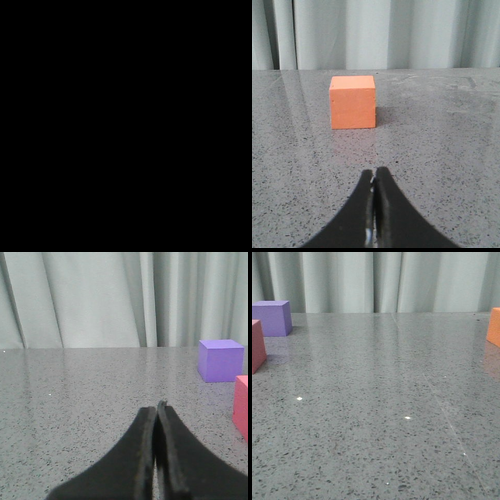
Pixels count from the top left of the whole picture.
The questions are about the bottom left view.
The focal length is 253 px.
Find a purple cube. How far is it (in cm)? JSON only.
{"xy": [220, 359], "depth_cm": 41.5}
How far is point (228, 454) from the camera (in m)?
0.252
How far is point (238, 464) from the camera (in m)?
0.238
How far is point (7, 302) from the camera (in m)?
0.598
